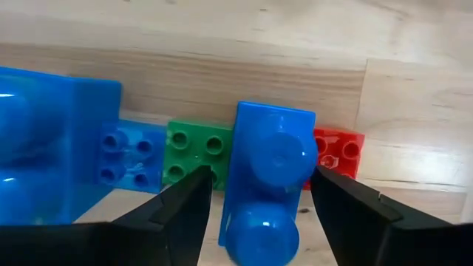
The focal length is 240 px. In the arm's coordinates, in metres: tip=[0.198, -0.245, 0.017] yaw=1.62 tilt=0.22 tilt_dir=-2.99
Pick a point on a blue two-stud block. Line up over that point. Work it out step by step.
Blue two-stud block: at (270, 174)
Spot straight below the gripper: (264, 174)
Gap right in the image ≈ 0.000 m
Gap up in the image ≈ 0.008 m
Image right, in the arm's axes = (cos(yaw), sin(yaw)) = (cos(1.62), sin(1.62)) = (-0.049, 0.999)
Image up, in the arm's axes = (-sin(yaw), cos(yaw)) = (-0.999, -0.049)
Move = gap right × image right + gap up × image up = 0.000 × (-0.049, 0.999) + 0.008 × (-0.999, -0.049) = (-0.008, 0.000) m
Goal = tip + move = (0.198, -0.245) + (-0.008, 0.000) = (0.190, -0.245) m
Distance to move = √((-0.008)² + 0.000²) = 0.008 m
Lined up before the move (within 0.02 m)? 0.008 < 0.02, so yes
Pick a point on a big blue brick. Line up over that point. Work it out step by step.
Big blue brick: at (52, 154)
Spot straight below the gripper: (264, 174)
Gap right in the image ≈ -0.084 m
Gap up in the image ≈ 0.012 m
Image right, in the arm's axes = (cos(yaw), sin(yaw)) = (cos(1.62), sin(1.62)) = (-0.049, 0.999)
Image up, in the arm's axes = (-sin(yaw), cos(yaw)) = (-0.999, -0.049)
Move = gap right × image right + gap up × image up = -0.084 × (-0.049, 0.999) + 0.012 × (-0.999, -0.049) = (-0.008, -0.085) m
Goal = tip + move = (0.198, -0.245) + (-0.008, -0.085) = (0.190, -0.330) m
Distance to move = √((-0.008)² + (-0.085)²) = 0.085 m
Lined up before the move (within 0.02 m)? 0.085 ≥ 0.02, so no
